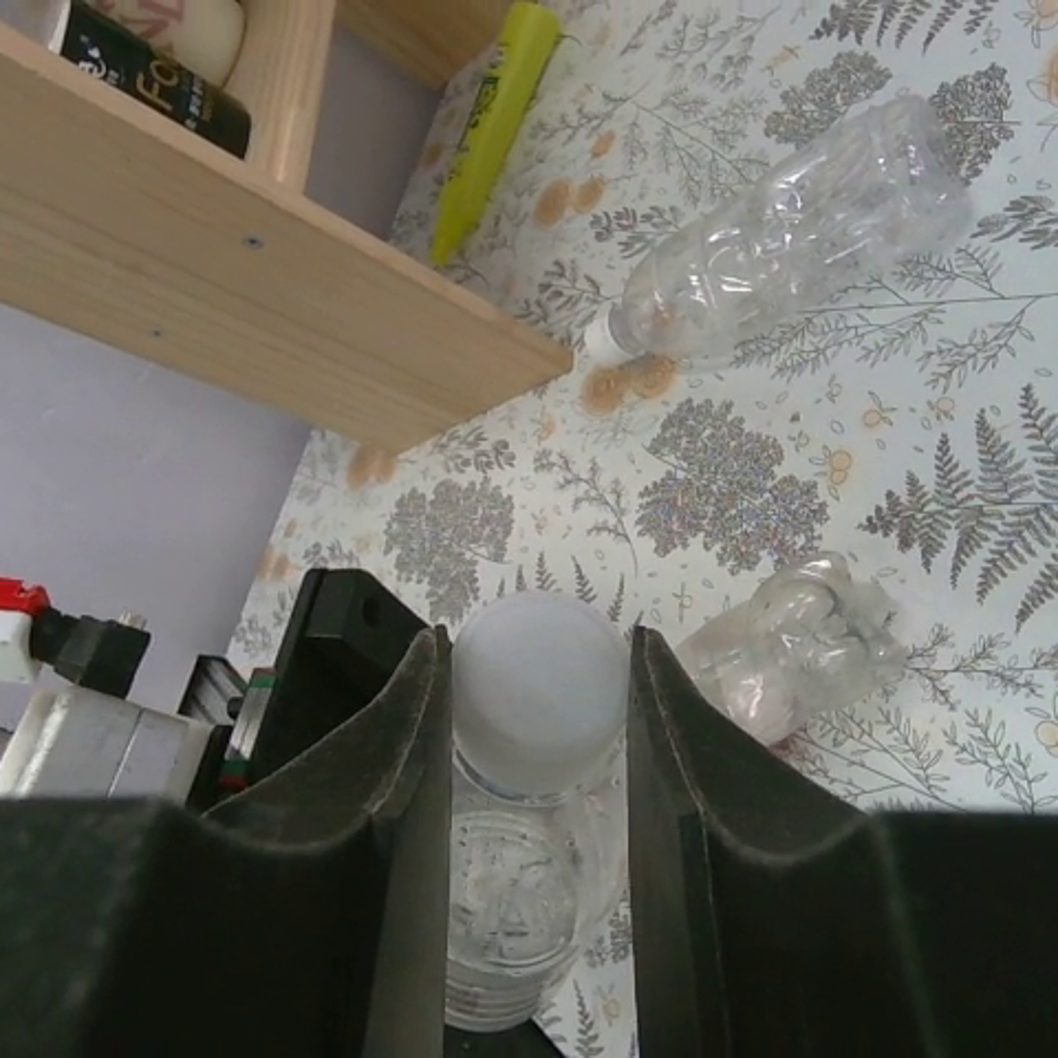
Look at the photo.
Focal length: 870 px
<question>is the small bottle at [869, 197] over 9 centimetres wide
[1] No
[2] Yes</question>
<answer>1</answer>
<question>Of the small round whitish plastic cap at [541, 662] and the small bottle at [869, 197], which is a longer way from the camera?
[1] the small bottle
[2] the small round whitish plastic cap</question>
<answer>1</answer>
<question>If you measured straight from the small bottle at [869, 197] to the small round whitish plastic cap at [541, 662] with a ruler, what would you get?
[1] 62.6 centimetres
[2] 35.2 centimetres</question>
<answer>2</answer>
<question>What's your best estimate of how long the small bottle at [869, 197] is?
[1] 41.6 centimetres
[2] 20.4 centimetres</question>
<answer>2</answer>
